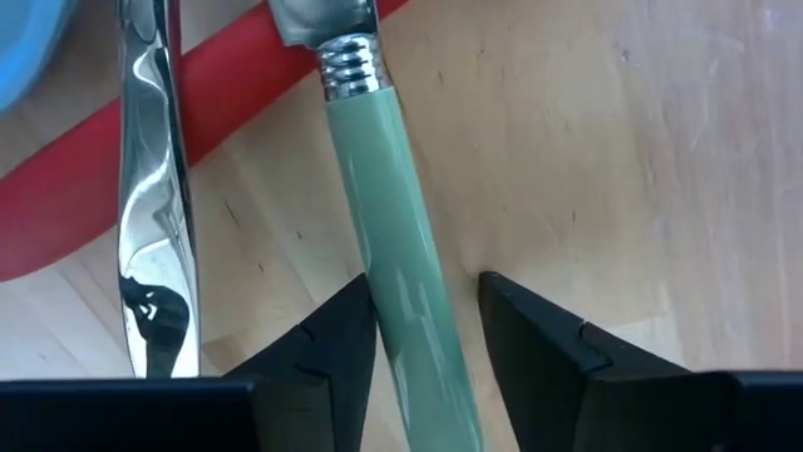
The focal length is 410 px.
To line the gripper up with the grey-green handle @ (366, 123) in its own frame, it must move 5 centimeters up.
To line up with the grey-green handle, the gripper must shift left.
The grey-green handle sits 8 centimeters from the camera.
